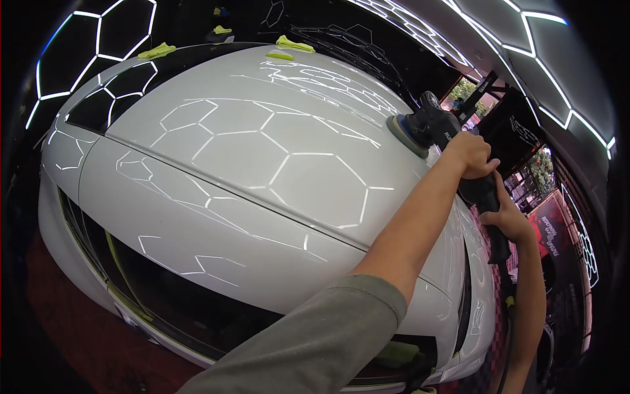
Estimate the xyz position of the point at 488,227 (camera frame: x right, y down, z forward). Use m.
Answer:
(0.314, 0.041, 0.260)

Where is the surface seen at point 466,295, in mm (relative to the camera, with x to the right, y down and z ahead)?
(861, 509, 809)

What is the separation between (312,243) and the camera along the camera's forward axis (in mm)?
269

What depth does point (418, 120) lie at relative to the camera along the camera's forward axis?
393 mm

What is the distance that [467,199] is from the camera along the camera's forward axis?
1.027ft

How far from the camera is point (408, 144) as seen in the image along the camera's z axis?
40.9 centimetres

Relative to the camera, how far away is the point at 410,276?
15.2 centimetres

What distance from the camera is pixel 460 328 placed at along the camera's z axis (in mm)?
658

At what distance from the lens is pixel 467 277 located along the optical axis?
0.916m

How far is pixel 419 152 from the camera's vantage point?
0.421 meters

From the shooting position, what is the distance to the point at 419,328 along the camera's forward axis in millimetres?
258
